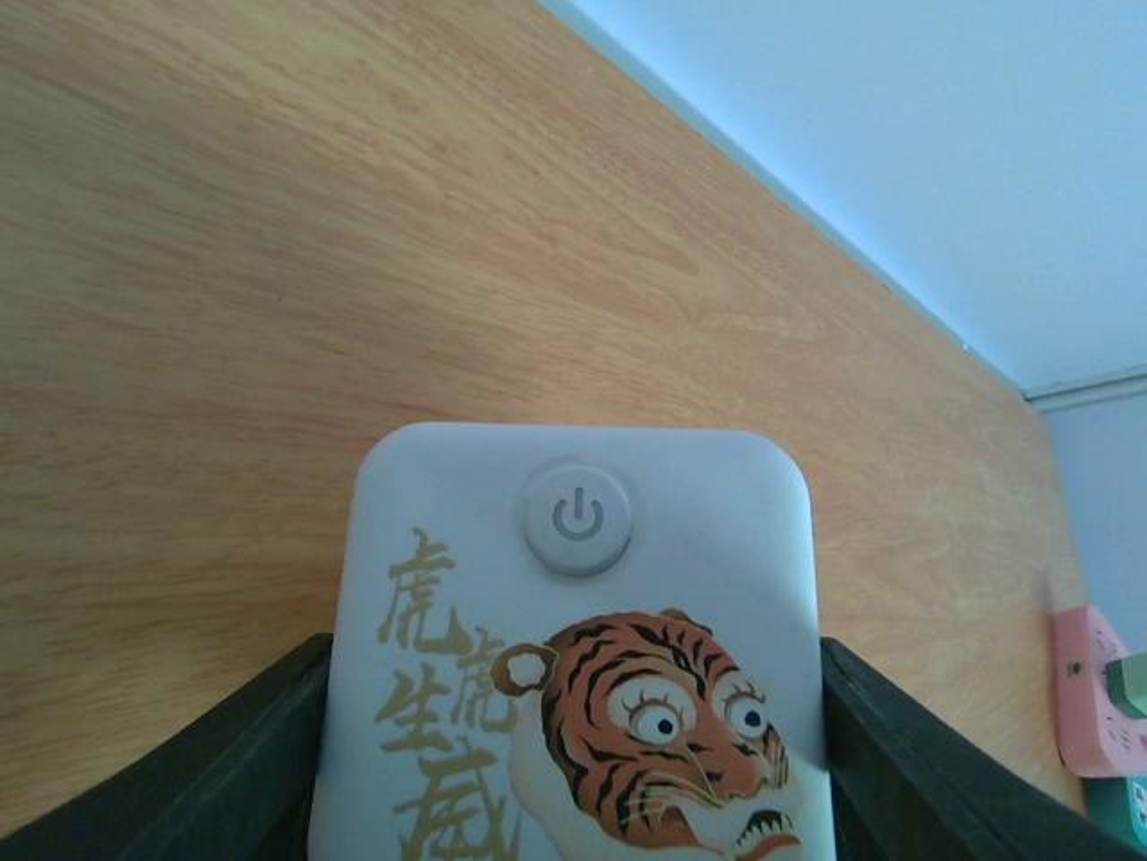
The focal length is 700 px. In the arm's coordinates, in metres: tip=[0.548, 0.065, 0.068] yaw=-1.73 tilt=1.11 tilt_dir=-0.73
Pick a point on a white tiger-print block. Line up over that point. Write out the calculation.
White tiger-print block: at (585, 666)
Going straight down, the gripper lands at: (572, 673)
Gap right in the picture: about -0.013 m
Gap up in the picture: about 0.000 m
Picture right, in the arm's axes = (cos(yaw), sin(yaw)) = (cos(-1.73), sin(-1.73)) = (-0.159, -0.987)
Picture up, in the arm's axes = (-sin(yaw), cos(yaw)) = (0.987, -0.159)
Move = gap right * picture right + gap up * picture up = -0.013 * (-0.159, -0.987) + 0.000 * (0.987, -0.159) = (0.002, 0.013) m
New position = tip + move = (0.548, 0.065) + (0.002, 0.013) = (0.550, 0.078) m
Distance to move = sqrt(0.002^2 + 0.013^2) = 0.013 m
Lined up before moving (within 0.02 m)? 0.013 < 0.02, so yes
